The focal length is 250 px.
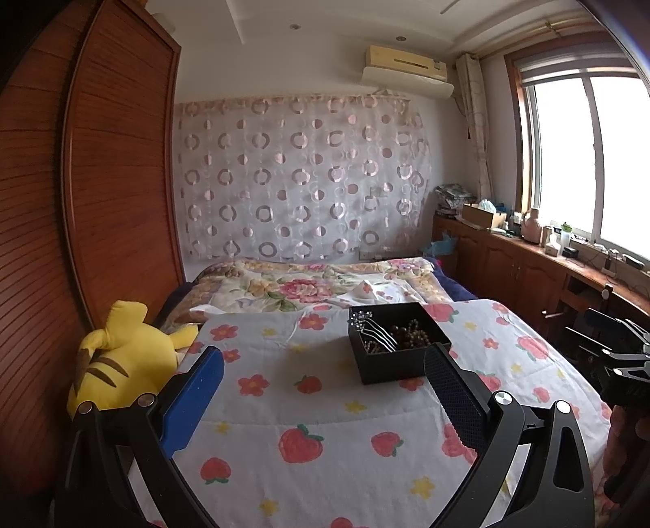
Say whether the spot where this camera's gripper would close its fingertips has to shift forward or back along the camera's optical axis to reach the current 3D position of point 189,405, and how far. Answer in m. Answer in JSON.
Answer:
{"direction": "back", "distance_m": 0.058}

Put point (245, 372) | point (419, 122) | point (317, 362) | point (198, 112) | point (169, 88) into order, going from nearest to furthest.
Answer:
point (245, 372)
point (317, 362)
point (169, 88)
point (198, 112)
point (419, 122)

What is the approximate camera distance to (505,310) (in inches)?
18.69

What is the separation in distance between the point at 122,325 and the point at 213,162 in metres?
1.817

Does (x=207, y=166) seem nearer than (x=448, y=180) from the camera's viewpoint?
Yes

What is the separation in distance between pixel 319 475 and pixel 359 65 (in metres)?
2.570

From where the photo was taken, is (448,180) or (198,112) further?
(448,180)

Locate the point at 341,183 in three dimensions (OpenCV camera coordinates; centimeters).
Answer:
(14.5, -80.1, 204.9)

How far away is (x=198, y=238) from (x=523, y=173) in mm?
2856

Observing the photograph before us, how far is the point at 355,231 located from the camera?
221.7cm

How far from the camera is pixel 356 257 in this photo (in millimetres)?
2311

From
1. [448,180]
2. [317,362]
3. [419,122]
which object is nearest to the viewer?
[317,362]

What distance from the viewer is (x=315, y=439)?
0.237 meters

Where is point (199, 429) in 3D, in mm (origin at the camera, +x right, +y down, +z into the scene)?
(-151, 185, 233)

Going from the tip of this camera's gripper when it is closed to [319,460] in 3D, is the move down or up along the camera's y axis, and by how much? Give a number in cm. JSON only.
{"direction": "down", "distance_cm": 15.8}

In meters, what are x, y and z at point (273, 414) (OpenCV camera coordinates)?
(-0.062, 0.170, 0.269)

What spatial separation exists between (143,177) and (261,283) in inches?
31.10

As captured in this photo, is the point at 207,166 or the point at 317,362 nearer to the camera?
the point at 317,362

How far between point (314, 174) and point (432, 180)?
112.8cm

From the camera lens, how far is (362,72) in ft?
5.069

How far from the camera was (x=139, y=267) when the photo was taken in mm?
827

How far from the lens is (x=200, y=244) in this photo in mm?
2071

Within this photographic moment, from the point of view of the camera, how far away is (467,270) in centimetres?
178.5

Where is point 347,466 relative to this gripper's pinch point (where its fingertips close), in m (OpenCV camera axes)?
(0.024, 0.161, 0.073)

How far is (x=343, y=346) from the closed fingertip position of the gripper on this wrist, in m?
0.285

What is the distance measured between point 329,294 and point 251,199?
1282mm

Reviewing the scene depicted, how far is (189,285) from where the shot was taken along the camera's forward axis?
3.917ft
